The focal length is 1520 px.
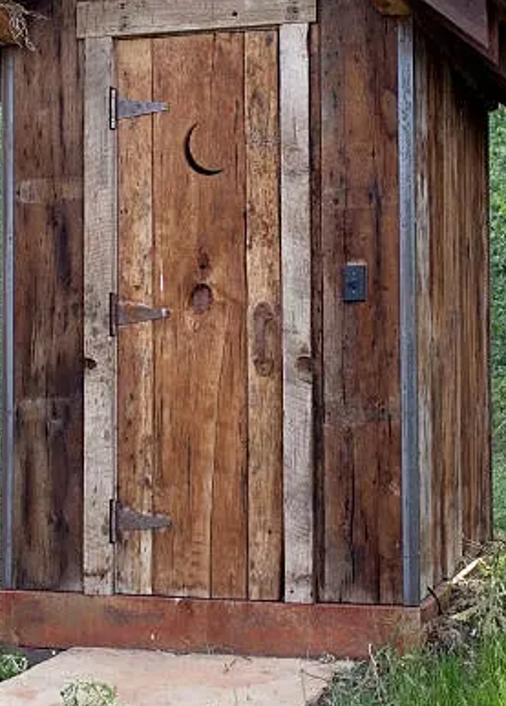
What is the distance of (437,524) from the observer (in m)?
6.59

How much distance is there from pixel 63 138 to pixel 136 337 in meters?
0.94

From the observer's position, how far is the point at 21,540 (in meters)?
6.71

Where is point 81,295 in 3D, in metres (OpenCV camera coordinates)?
(-0.75, -0.25, 6.63)

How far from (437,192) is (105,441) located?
1.82 meters

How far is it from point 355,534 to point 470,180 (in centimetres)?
223

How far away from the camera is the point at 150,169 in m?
6.52

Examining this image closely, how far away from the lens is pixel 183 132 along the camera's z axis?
6.47 m

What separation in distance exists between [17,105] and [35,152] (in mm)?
234

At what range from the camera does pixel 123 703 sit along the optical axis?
5.52 metres

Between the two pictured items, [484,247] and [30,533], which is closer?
[30,533]

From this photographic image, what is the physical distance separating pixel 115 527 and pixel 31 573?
0.45 m

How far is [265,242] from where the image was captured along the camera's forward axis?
6.36 meters

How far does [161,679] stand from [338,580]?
0.85 meters

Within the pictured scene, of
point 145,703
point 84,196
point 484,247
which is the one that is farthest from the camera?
point 484,247

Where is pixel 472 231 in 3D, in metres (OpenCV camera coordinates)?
(1.11, -0.61, 7.70)

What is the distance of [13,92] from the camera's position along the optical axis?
674 centimetres

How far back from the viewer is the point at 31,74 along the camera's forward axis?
6714mm

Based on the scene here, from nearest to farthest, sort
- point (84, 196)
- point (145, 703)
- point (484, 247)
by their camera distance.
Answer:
point (145, 703), point (84, 196), point (484, 247)

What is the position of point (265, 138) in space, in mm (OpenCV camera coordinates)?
(54, -899, 6353)

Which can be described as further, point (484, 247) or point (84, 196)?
point (484, 247)

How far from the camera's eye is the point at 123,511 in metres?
6.55

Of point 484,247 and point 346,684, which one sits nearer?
point 346,684
